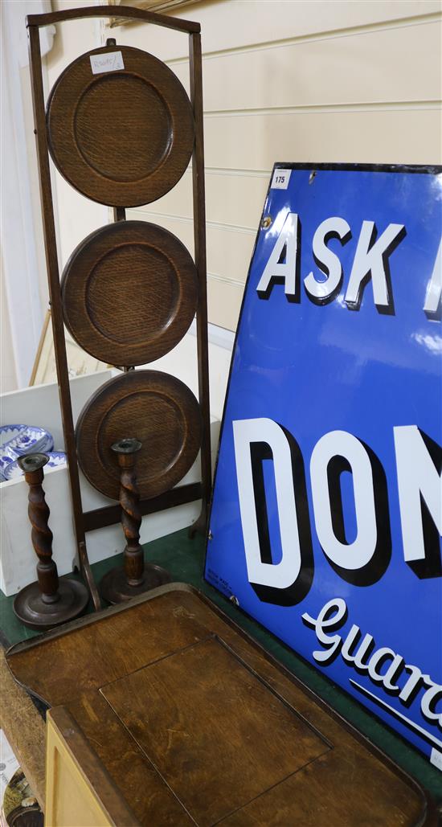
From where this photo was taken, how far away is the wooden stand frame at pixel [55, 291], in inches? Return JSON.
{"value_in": 57.1}

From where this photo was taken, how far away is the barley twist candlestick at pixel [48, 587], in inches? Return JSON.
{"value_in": 61.1}

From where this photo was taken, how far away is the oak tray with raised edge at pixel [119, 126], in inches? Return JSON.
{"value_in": 56.7}

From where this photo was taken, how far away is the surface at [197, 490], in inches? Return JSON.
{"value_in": 68.1}

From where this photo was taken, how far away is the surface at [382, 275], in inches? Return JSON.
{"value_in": 51.3}

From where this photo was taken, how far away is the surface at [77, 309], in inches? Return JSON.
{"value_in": 57.9}

